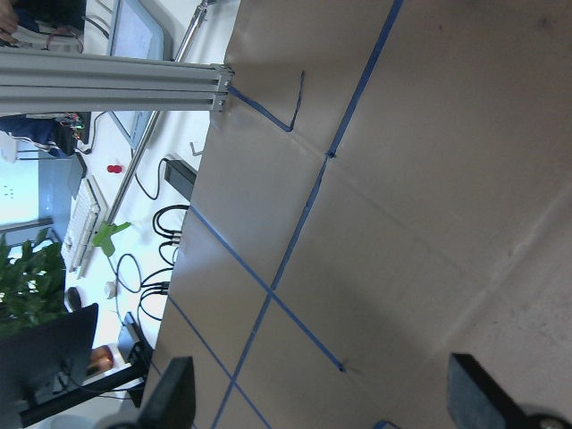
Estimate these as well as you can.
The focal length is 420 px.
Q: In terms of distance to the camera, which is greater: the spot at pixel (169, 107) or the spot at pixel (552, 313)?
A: The spot at pixel (169, 107).
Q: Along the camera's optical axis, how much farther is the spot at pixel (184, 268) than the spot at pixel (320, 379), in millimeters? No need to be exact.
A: 211 mm.
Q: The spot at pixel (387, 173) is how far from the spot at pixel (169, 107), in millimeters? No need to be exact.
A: 312 mm.
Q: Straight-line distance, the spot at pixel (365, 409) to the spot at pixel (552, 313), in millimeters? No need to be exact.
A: 291 mm.
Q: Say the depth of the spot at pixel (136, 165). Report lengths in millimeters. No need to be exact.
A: 921 mm.
